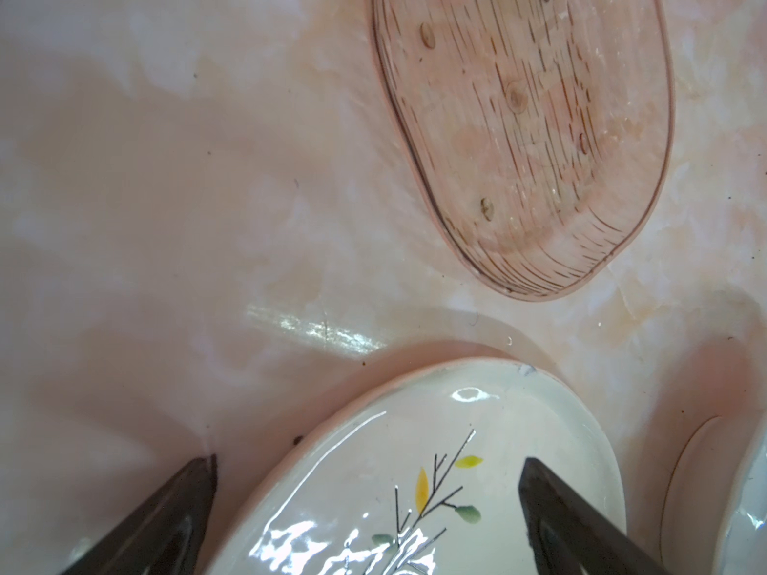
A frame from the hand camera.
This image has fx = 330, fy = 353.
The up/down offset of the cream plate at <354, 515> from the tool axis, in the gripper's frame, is 29 mm down.
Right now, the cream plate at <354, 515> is 29 mm from the gripper tips.
